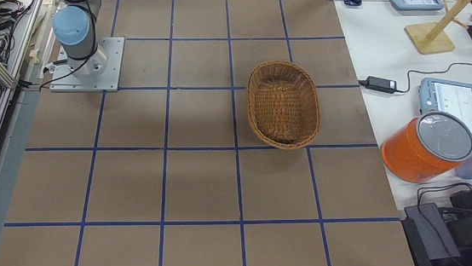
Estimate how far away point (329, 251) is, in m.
0.90
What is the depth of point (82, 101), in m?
1.16
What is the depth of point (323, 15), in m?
1.36
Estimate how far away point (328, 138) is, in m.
1.08
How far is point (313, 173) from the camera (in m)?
1.02
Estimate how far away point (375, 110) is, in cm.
121.6
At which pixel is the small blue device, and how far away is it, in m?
(350, 0), 1.495 m
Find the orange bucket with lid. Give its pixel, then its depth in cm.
(428, 146), 91.9 cm
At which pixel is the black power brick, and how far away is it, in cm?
(371, 82), 126.6 cm
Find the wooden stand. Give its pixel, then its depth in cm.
(428, 37), 136.9 cm
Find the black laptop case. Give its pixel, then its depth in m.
(440, 239), 0.901 m
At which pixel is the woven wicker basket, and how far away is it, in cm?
(283, 96), 114.1 cm
